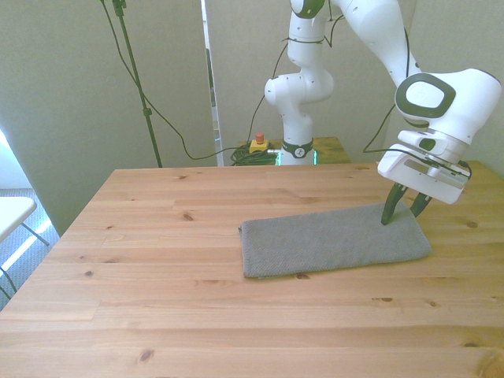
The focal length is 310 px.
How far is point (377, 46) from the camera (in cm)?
72.3
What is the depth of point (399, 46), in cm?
72.3
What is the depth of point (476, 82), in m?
0.574
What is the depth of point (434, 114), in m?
0.607
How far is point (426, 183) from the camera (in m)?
0.651
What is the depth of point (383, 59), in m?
0.752
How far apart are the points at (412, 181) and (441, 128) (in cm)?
11.6
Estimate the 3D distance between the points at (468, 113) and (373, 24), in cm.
27.7
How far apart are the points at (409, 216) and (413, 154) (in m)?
0.153
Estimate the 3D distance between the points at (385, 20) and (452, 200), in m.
0.419
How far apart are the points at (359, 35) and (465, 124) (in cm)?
30.8
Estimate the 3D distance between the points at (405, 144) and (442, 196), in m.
0.153
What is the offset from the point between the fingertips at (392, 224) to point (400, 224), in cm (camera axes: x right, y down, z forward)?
2.3, 0.3, 1.0
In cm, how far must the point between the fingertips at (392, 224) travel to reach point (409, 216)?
4.1
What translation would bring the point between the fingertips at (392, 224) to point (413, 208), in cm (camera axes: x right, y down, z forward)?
4.2, -3.6, -0.8
